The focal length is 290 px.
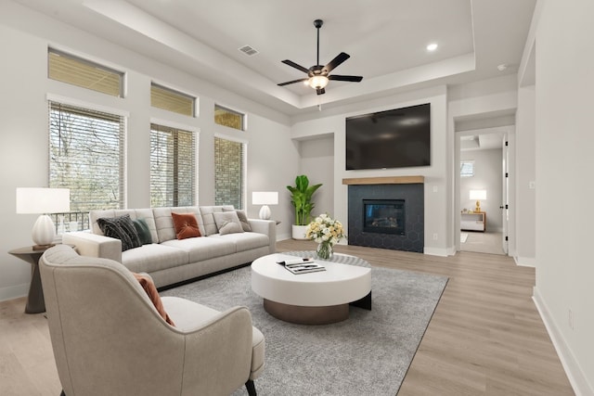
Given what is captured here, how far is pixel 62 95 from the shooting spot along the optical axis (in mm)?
3469

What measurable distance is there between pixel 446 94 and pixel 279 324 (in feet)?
16.7

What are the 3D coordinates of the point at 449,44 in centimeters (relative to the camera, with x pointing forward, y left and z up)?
(452, -236, 238)

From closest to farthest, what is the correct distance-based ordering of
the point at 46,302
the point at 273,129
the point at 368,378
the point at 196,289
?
the point at 46,302 < the point at 368,378 < the point at 196,289 < the point at 273,129

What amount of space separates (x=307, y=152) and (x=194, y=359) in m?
6.82

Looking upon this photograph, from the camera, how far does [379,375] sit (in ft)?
5.72

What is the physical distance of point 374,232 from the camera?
606cm

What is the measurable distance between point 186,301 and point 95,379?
78 cm

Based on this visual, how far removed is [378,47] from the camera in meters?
4.67

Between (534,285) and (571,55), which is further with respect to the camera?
(534,285)

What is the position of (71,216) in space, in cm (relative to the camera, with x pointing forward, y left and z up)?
(361, 277, -23)

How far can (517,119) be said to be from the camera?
15.5 ft

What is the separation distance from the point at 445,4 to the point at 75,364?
4.70m

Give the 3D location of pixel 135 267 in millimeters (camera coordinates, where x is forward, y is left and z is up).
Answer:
(2932, 1621, -697)

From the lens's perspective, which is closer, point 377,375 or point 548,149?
point 377,375

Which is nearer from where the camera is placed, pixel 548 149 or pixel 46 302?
pixel 46 302

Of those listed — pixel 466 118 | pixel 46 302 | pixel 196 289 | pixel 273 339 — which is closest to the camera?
pixel 46 302

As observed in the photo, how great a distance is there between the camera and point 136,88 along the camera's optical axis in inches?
165

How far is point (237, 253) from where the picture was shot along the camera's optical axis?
161 inches

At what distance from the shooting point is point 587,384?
4.99ft

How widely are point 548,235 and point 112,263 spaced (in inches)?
122

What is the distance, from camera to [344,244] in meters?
6.39

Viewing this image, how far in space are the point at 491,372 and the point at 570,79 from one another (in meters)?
1.92
